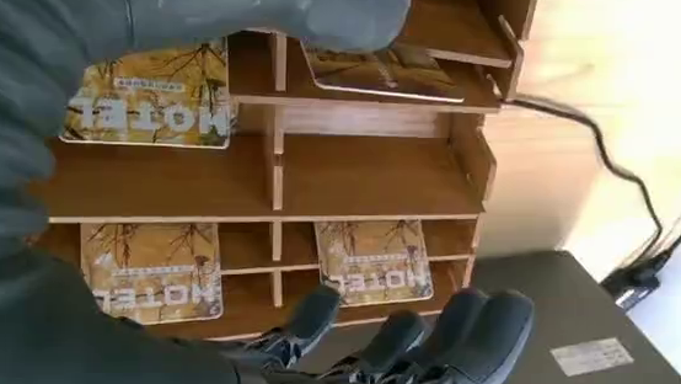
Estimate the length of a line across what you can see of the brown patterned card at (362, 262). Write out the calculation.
Real size ≈ 5.3 cm
Edges: (321, 266), (427, 256)
Size in pixels = √((427 - 321)² + (266 - 256)²) = 106 px
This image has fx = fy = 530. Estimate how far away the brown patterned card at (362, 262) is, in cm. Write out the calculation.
Distance from the camera = focal length · real size / size in pixels = 530 · 5.3 / 106 = 26.5 cm
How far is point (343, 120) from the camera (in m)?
0.267
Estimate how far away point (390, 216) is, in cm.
24.9
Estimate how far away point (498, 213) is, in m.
0.476
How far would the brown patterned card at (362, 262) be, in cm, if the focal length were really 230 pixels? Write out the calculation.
Distance from the camera = focal length · real size / size in pixels = 230 · 5.3 / 106 = 11.5 cm
